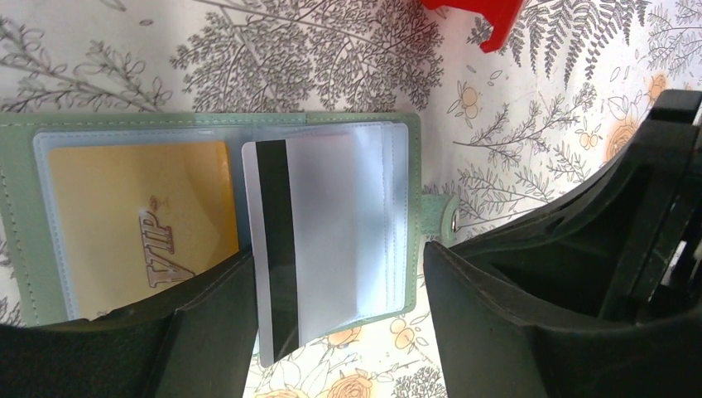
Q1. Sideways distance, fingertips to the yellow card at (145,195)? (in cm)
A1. left by 7.4

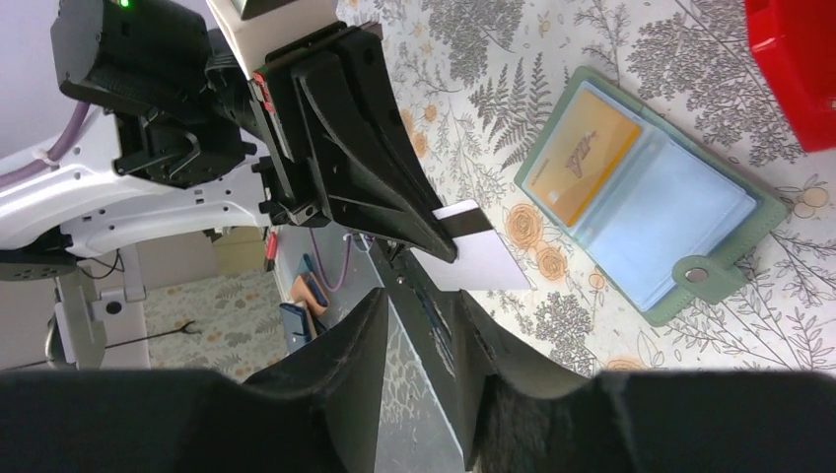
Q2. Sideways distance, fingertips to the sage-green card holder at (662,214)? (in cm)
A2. right by 15.0

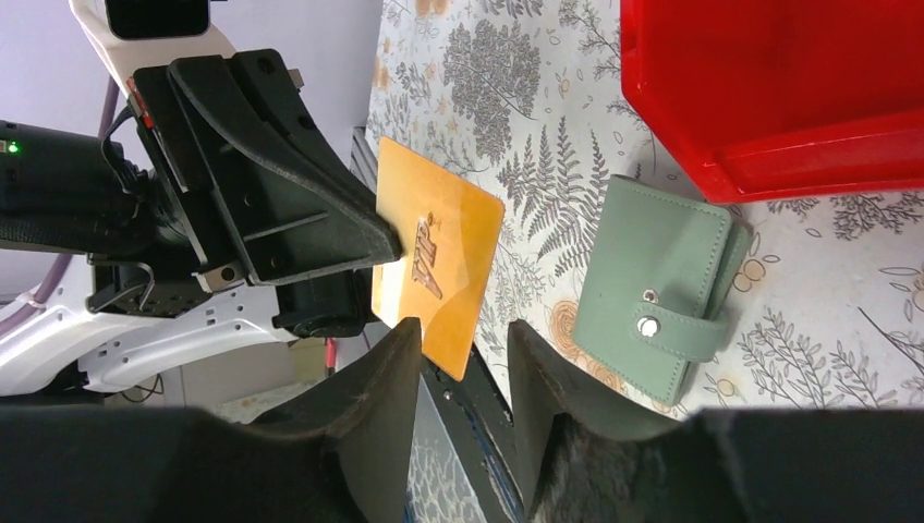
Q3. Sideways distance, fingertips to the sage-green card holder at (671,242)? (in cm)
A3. right by 9.8

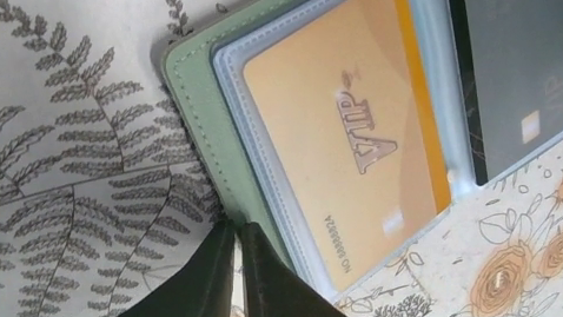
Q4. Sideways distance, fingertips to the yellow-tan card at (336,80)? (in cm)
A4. right by 2.8

